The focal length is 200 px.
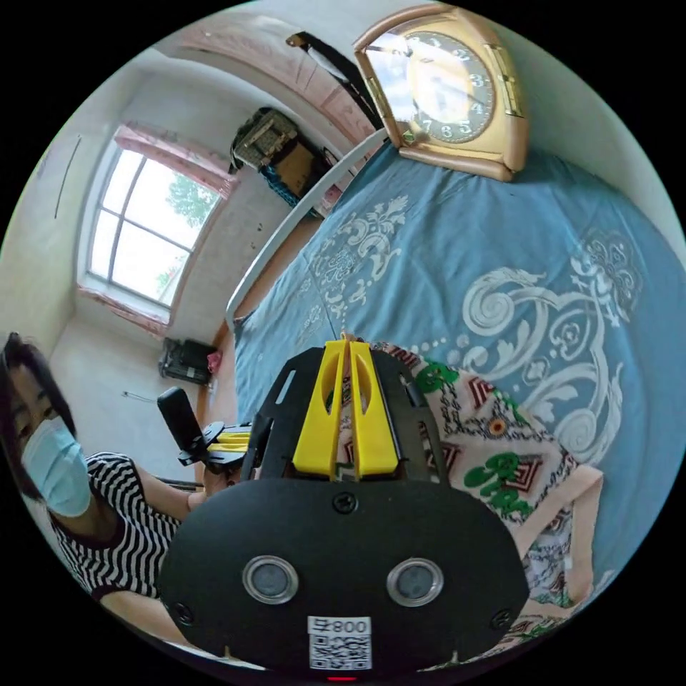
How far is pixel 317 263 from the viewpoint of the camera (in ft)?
1.700

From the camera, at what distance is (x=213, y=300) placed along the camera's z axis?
2960mm

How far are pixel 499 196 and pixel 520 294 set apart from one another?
19.2 cm

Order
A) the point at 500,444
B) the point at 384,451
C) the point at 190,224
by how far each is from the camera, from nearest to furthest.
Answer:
the point at 384,451, the point at 500,444, the point at 190,224

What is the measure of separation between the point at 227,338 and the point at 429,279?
3.892 meters

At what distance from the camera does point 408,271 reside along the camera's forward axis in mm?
306

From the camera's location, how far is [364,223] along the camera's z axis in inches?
17.10

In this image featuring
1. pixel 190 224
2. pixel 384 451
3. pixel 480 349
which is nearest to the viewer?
pixel 384 451

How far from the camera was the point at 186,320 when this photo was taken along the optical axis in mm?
2990

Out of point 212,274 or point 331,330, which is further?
point 212,274

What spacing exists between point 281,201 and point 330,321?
8.994 feet

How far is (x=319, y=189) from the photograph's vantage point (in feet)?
1.594

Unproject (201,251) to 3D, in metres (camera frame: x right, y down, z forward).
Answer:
(-2.143, -1.417, 2.300)

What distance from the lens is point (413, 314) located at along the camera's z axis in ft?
0.919

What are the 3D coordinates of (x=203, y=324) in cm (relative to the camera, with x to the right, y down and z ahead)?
(-271.0, -45.2, 319.9)

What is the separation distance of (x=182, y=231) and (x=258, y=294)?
1628mm

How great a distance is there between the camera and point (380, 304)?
32.8 cm

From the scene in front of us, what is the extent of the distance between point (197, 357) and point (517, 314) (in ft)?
14.562

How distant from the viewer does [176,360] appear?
3.065 metres

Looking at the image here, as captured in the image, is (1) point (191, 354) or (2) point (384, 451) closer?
(2) point (384, 451)

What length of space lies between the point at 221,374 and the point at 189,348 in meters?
1.053

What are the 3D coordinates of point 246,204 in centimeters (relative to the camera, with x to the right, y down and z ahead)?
(-132.2, -188.9, 205.3)
